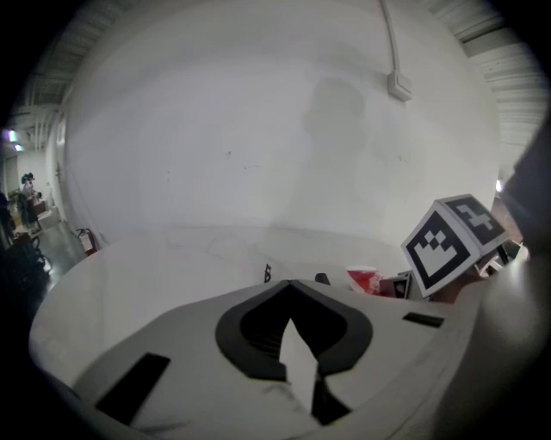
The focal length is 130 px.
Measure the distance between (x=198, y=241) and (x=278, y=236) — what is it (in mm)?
210

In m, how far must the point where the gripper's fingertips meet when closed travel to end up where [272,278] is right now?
0.128

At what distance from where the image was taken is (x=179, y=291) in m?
0.153

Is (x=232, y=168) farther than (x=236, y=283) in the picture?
Yes

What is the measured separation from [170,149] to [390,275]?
29.08 inches

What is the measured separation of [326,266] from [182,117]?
59.3cm

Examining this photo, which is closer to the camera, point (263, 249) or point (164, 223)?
point (263, 249)

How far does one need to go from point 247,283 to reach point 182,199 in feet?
1.213

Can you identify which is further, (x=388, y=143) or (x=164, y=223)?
(x=164, y=223)

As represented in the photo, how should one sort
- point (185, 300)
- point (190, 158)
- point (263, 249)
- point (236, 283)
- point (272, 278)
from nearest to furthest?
point (185, 300)
point (236, 283)
point (272, 278)
point (263, 249)
point (190, 158)

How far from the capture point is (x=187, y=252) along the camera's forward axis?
236 millimetres

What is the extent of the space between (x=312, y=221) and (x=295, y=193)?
0.107m

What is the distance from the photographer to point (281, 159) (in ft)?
1.154

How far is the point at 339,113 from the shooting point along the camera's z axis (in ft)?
0.986

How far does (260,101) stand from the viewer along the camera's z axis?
0.951 ft

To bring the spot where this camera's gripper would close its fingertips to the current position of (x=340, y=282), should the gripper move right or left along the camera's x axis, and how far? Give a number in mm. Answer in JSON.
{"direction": "right", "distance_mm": 110}

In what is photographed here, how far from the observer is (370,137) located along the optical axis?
1.060 feet

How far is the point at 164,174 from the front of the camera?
34.3 cm

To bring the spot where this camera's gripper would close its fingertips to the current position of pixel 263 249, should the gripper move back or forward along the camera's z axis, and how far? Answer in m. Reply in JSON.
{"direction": "forward", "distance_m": 0.187}

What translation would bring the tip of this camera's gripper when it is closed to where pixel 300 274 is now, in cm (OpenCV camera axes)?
(2.9, 5.8, 13.0)

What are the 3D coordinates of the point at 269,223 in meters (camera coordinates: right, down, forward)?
(-0.039, 0.017, 0.409)

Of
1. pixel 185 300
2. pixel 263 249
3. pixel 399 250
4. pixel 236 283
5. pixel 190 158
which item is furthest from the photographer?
pixel 399 250

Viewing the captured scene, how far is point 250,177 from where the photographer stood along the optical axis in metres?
0.365

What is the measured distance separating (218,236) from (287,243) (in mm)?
181

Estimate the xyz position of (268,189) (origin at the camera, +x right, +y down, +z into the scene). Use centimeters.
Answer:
(-3.9, -8.5, 37.9)

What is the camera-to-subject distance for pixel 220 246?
0.280 meters

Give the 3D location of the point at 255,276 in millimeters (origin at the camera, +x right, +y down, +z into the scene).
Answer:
(-47, 106, 219)
